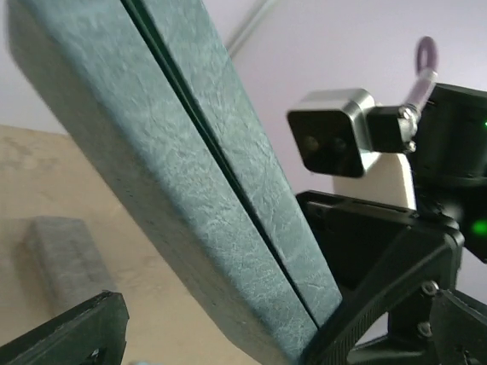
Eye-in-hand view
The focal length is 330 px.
Can you tell me how I should move the hand, sideways, vertically and forward or back, to get to the grey case at <77, 43>? I need it in centimeters. A rough figure will do. Just the number. Count right and down and forward as positive. (-4, -7, 0)
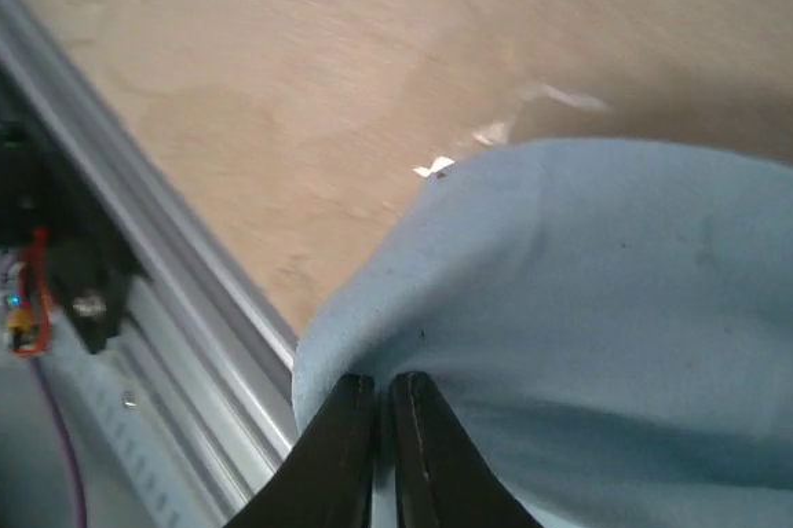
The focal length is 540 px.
Can you tell me how I should move the hand, sideways, vertically and forward or back, to get to the light blue cloth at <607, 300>? I need it in centimeters. A rough figure will do. Just the number. Positive means right and down and forward. (4, -1, 2)
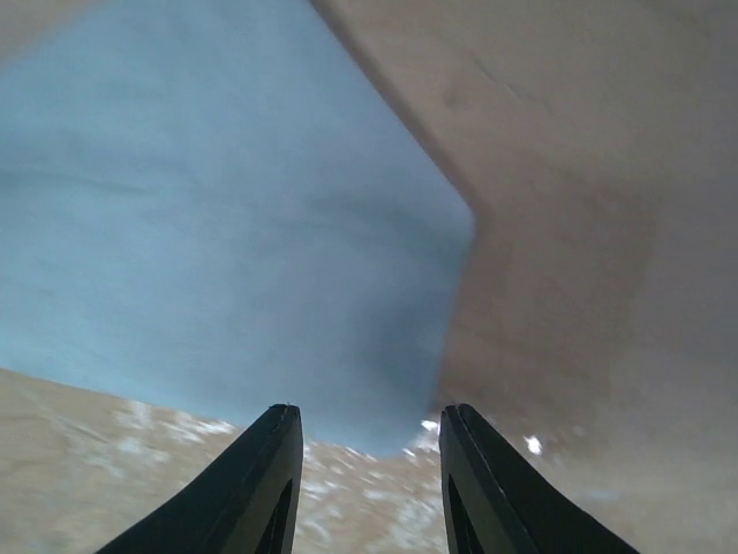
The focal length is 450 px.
Can you tell me how I should move the hand, sideways, vertically and forward or back, to get to the light blue cloth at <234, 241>? I need it in centimeters. A rough figure will do. Just the number. Count right and down and forward as positive. (-4, -3, 4)
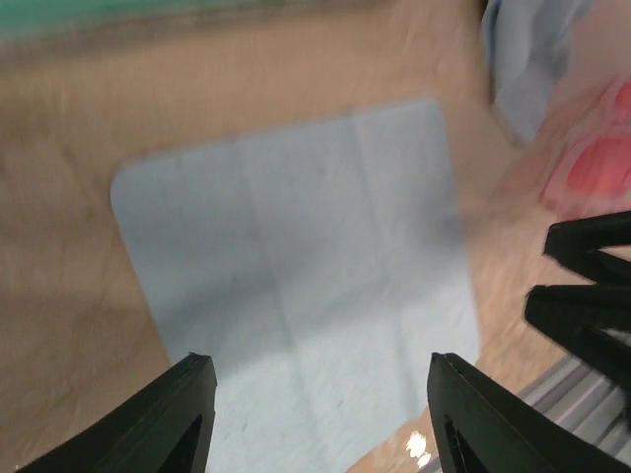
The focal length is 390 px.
Can you tell me how I should move the hand, sideways, vertically and forward or back, to get to the light blue cloth at <526, 38>? I need it in centimeters. A rough figure will do. Just the number. Count right and down and forward as positive. (10, -8, 15)
